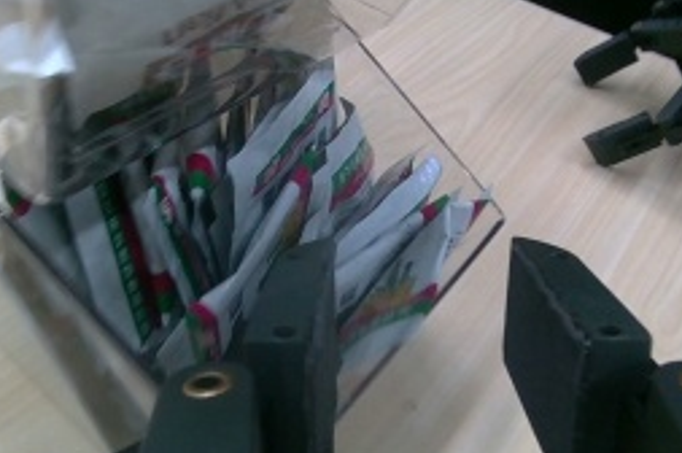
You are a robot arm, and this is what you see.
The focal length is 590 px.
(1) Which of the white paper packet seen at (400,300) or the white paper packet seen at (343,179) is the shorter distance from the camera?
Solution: the white paper packet seen at (400,300)
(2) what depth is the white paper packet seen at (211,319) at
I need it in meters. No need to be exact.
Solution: approx. 0.13m
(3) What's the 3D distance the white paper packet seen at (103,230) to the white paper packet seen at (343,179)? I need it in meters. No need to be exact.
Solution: approx. 0.07m
